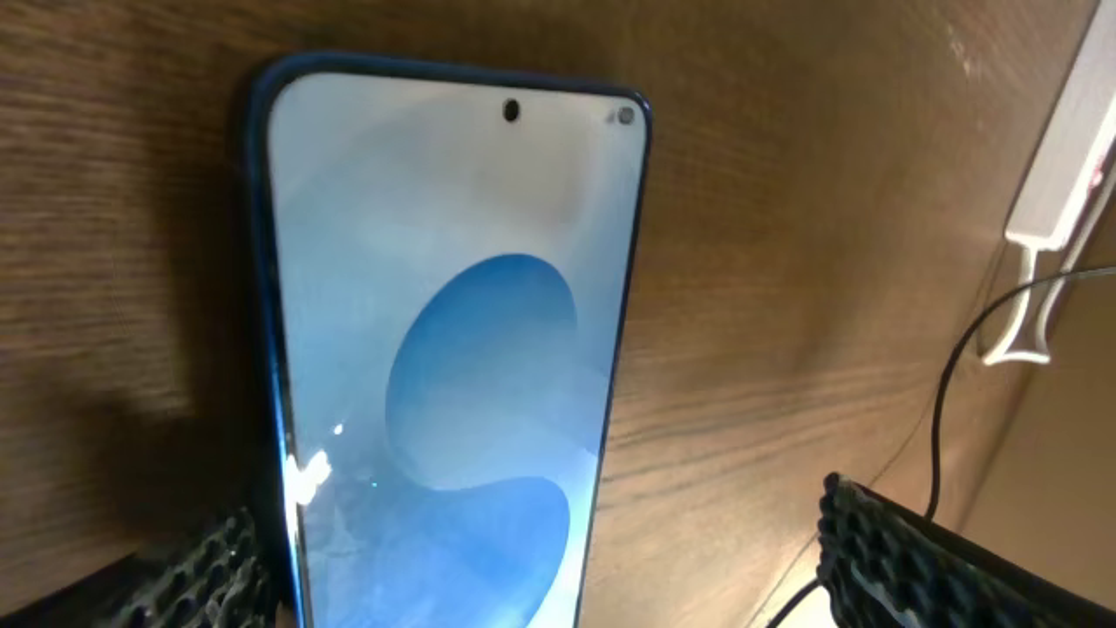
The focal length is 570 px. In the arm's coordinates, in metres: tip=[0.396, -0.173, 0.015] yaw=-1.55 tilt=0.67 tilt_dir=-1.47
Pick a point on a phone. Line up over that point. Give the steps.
Phone: at (443, 177)
Going straight down, the gripper lands at: (492, 458)
Offset right in the image ≈ -0.006 m
Offset up in the image ≈ 0.054 m
Image right, in the arm's axes = (cos(yaw), sin(yaw)) = (cos(-1.55), sin(-1.55)) = (0.021, -1.000)
Image up, in the arm's axes = (-sin(yaw), cos(yaw)) = (1.000, 0.021)
Move = offset right × image right + offset up × image up = -0.006 × (0.021, -1.000) + 0.054 × (1.000, 0.021) = (0.054, 0.007) m
New position = tip + move = (0.396, -0.173) + (0.054, 0.007) = (0.450, -0.166) m
Length of the move = √(0.054² + 0.007²) = 0.054 m
Lined up before the move (within 0.02 m)? 0.054 ≥ 0.02, so no
